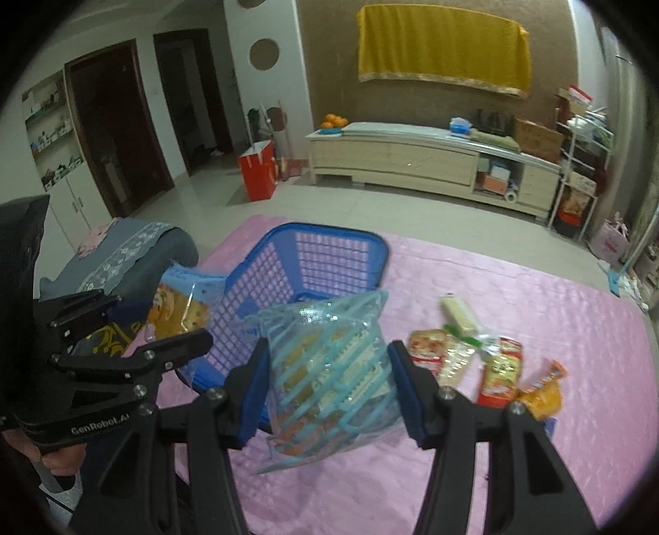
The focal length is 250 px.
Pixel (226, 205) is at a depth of 67.3 in.
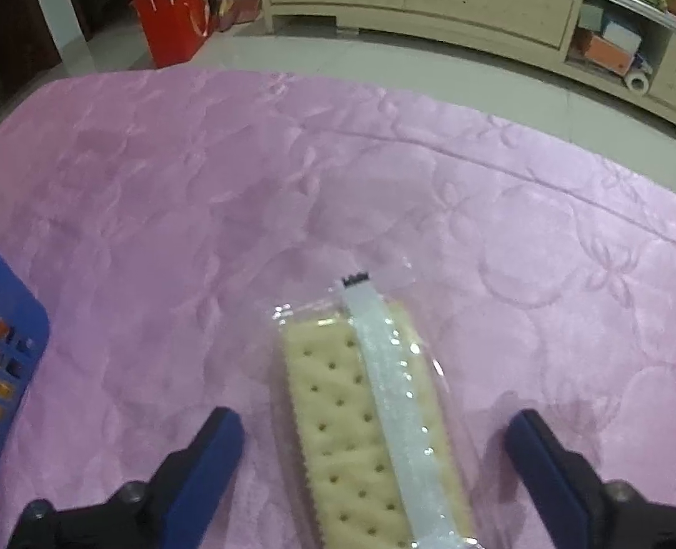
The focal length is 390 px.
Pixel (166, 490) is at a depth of 2.7 in.
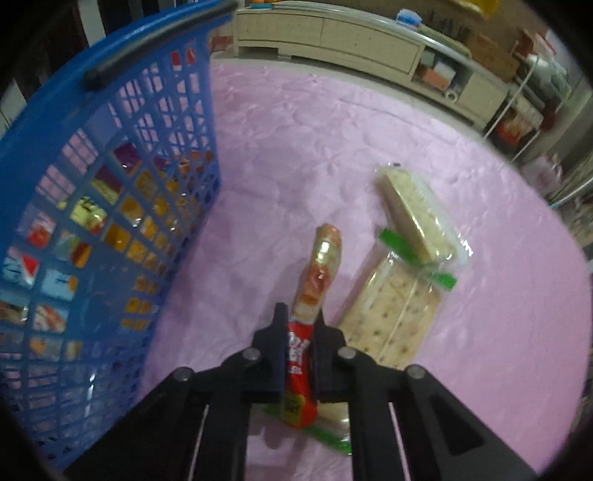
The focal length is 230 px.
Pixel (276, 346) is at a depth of 3.3 in.
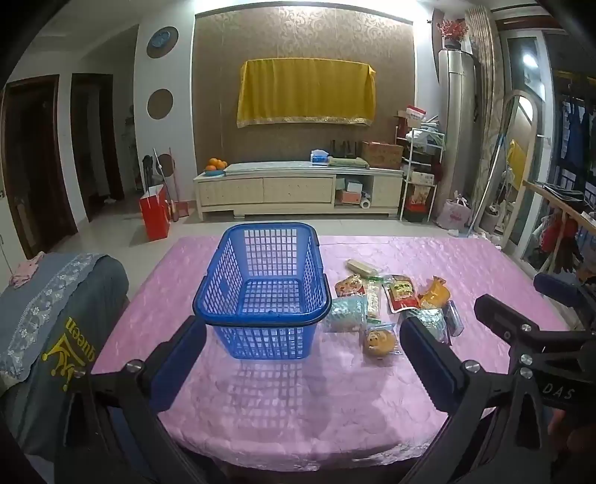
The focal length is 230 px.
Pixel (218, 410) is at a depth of 9.6 in.
